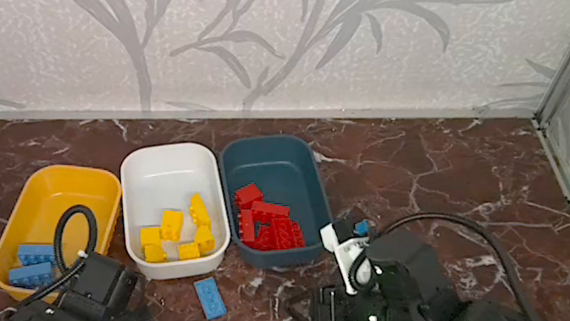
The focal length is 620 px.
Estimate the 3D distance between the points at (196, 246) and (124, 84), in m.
0.393
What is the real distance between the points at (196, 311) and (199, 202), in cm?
20.5
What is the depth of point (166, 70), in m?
1.198
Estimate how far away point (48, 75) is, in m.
1.198
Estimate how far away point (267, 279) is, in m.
1.006
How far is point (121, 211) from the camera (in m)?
1.007
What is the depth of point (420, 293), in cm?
62.8
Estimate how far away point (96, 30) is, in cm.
112.4
